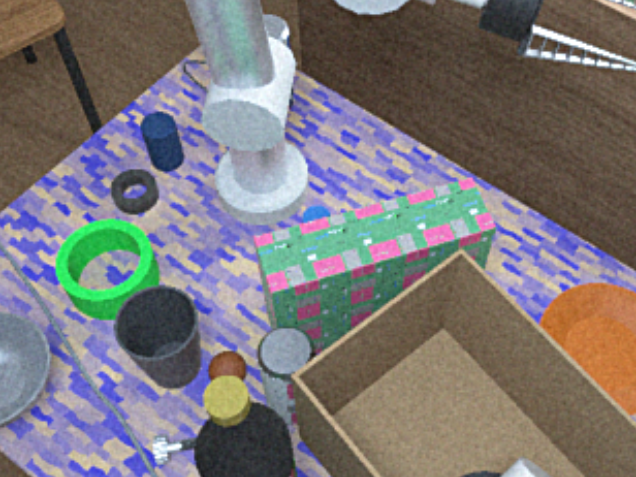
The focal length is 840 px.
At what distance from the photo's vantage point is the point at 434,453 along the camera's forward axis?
0.854 metres

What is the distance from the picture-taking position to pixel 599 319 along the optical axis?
922mm

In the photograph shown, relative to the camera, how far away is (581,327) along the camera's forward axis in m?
0.918

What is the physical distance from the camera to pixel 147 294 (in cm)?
84.9

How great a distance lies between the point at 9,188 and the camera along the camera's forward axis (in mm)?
2151

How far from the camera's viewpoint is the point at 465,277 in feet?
2.636

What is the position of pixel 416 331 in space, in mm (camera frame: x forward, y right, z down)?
(864, 102, 96)

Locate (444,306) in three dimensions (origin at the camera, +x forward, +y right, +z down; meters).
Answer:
(0.870, 0.133, 0.071)

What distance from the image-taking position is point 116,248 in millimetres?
989

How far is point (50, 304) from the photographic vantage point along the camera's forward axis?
3.145 feet

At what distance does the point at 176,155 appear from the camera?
102.9cm
